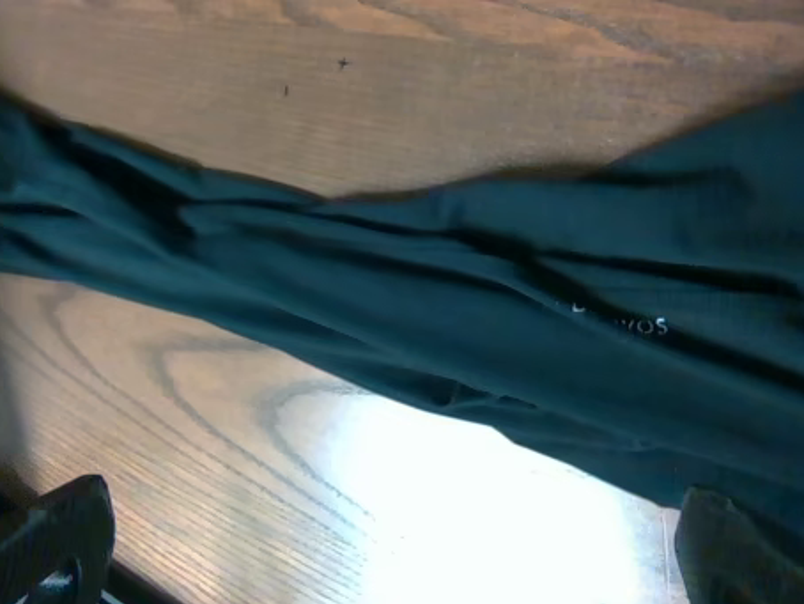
How far are the pincers' tips from the black garment at 686,312 (centimeters)?
Answer:
The fingertips are 18.2 centimetres from the black garment at 686,312.
